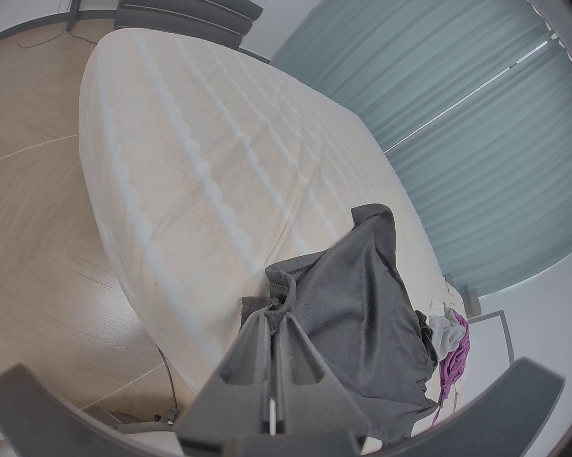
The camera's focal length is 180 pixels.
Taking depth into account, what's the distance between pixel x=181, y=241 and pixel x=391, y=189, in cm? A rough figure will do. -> Approx. 85cm.
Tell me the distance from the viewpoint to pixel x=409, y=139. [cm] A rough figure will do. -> Approx. 126cm.
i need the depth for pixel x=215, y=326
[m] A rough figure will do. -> Approx. 0.13m.
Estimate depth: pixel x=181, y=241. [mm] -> Approx. 136mm.
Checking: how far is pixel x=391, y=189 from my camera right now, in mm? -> Approx. 752mm.
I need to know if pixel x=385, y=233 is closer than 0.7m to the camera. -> Yes.
